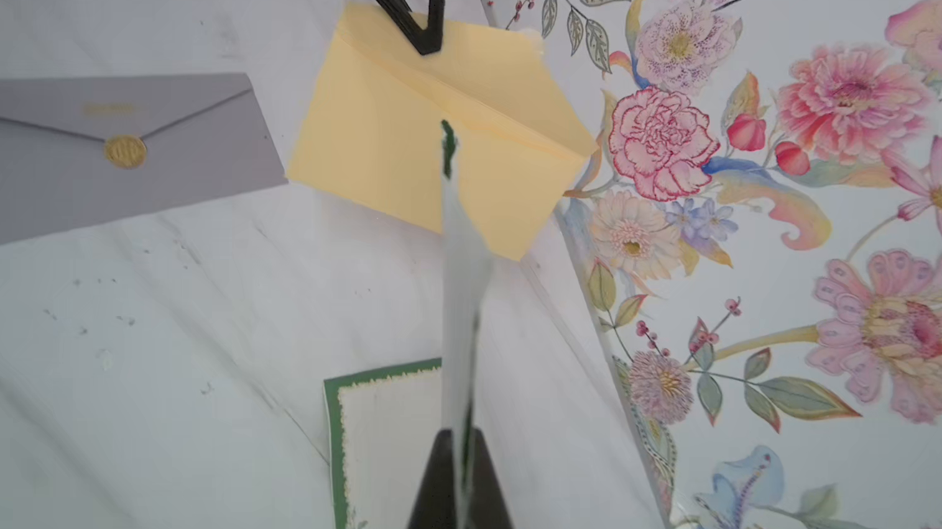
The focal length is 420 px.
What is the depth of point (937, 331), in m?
0.384
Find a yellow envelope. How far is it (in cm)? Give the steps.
Position in the image: (369, 147)
Endpoints: (320, 75), (580, 170)
Apparent size = √((580 - 320)² + (170 - 75)²) = 277 px
Real size ≈ 18.4 cm
Distance from the camera = focal length · real size / apparent size = 420 · 18.4 / 277 = 27.9 cm
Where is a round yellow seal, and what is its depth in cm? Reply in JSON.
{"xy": [124, 147], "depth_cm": 31.3}
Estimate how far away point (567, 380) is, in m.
0.513
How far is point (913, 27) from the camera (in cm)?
39.0
